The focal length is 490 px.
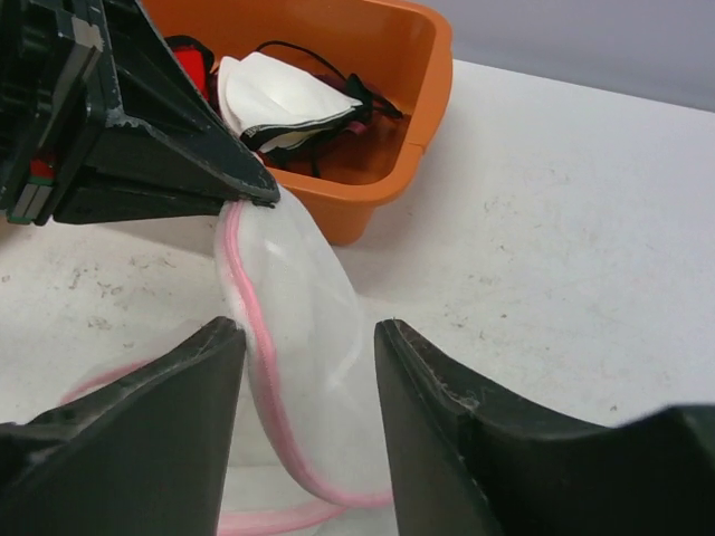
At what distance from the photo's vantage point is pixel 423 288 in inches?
17.08

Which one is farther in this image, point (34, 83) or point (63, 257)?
point (63, 257)

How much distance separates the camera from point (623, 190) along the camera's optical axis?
527 mm

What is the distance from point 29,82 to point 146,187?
4.9 cm

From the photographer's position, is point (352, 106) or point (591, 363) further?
point (352, 106)

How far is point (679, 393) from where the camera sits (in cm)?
40.3

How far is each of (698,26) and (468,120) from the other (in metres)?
0.273

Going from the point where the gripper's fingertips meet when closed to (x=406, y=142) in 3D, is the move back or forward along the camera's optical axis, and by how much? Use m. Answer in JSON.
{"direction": "forward", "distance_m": 0.230}

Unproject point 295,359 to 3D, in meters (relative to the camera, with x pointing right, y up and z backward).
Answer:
(-0.022, -0.032, -0.169)

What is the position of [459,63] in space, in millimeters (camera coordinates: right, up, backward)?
(129, 261, -628)

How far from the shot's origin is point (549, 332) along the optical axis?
1.386 ft

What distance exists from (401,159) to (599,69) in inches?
16.33

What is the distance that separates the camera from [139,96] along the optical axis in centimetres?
15.7

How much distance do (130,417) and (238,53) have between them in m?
0.560

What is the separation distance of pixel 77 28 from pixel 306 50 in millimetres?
460

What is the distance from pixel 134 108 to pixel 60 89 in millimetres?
39

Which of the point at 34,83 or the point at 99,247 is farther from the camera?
the point at 99,247

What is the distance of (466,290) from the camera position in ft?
1.435

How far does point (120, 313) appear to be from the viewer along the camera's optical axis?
0.390 metres

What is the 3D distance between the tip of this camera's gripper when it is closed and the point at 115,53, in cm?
11.5

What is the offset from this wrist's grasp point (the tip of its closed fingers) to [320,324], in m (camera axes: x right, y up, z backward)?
(0.001, -0.004, -0.038)

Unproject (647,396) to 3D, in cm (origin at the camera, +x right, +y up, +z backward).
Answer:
(22.7, -10.1, -39.8)

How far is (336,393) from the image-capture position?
0.187 m

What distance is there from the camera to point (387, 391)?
4.95 inches

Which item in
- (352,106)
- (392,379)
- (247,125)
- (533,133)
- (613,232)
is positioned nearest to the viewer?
(392,379)

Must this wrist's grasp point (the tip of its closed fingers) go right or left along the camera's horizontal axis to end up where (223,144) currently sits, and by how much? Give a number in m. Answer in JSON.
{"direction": "left", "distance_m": 0.036}

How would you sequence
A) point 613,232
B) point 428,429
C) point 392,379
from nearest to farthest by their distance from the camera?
point 428,429
point 392,379
point 613,232
